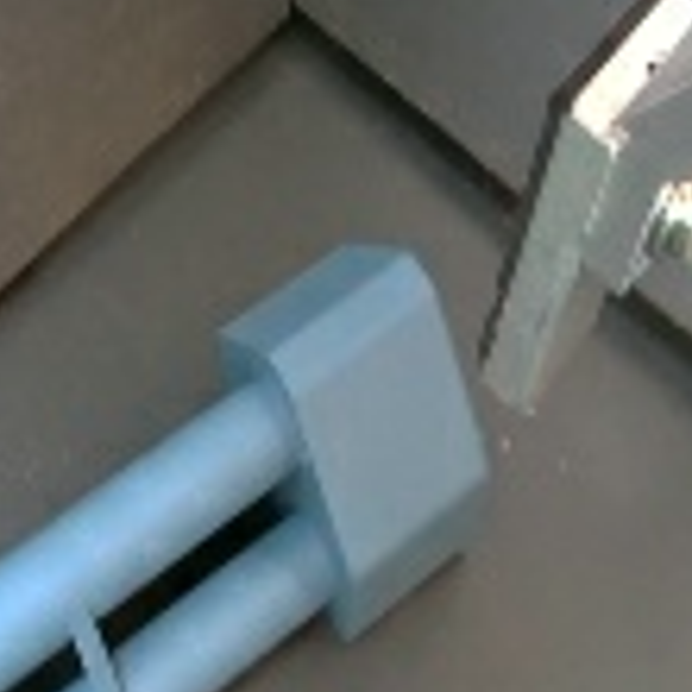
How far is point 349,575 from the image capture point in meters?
0.232

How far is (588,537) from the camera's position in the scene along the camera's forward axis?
28.0 centimetres

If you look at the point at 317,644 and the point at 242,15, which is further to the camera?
the point at 242,15

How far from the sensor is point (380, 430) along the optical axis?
23.2cm

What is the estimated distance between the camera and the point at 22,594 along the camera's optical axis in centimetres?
20.6

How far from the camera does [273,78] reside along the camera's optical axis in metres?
0.345

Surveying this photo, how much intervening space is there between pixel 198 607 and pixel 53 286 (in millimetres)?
104

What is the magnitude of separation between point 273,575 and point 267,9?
16.6 cm

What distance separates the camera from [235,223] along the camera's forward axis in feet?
1.039

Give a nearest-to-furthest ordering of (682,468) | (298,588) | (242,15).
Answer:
(298,588)
(682,468)
(242,15)

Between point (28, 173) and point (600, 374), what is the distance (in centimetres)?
17.8

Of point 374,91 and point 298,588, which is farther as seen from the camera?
point 374,91

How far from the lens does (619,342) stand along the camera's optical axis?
310mm

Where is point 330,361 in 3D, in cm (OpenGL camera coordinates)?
(-0.4, -0.3, -22.5)

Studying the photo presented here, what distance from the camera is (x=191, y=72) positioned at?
0.324m

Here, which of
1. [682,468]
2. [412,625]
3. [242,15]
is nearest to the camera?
[412,625]

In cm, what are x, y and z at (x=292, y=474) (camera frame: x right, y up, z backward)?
(-1.3, -2.3, -24.1)

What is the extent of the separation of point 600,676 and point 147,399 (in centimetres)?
13.4

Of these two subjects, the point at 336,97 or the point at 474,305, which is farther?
the point at 336,97

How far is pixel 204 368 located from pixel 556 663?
0.114 metres

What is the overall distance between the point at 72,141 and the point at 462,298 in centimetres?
12.7

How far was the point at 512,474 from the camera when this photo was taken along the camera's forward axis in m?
0.286

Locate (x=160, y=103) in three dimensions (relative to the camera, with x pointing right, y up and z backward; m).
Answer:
(-0.061, 0.060, -0.317)
